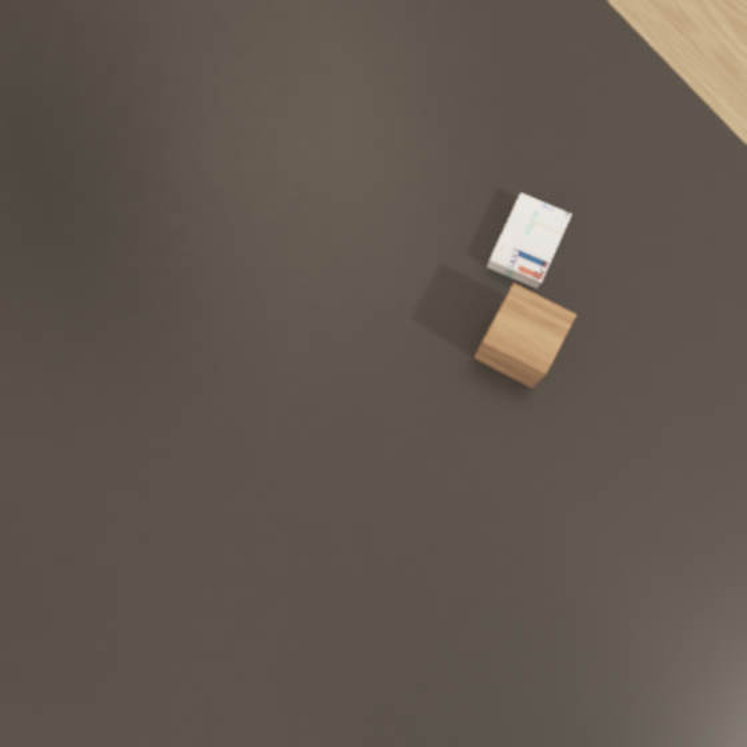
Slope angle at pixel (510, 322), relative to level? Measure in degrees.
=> 0 degrees.
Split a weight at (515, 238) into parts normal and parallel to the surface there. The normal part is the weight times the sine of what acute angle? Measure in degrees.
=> 90 degrees.
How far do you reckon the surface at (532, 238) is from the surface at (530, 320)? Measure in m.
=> 0.07 metres.
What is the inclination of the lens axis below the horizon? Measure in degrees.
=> 77 degrees.
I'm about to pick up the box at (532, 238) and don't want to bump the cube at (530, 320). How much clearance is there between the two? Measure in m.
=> 0.02 metres.
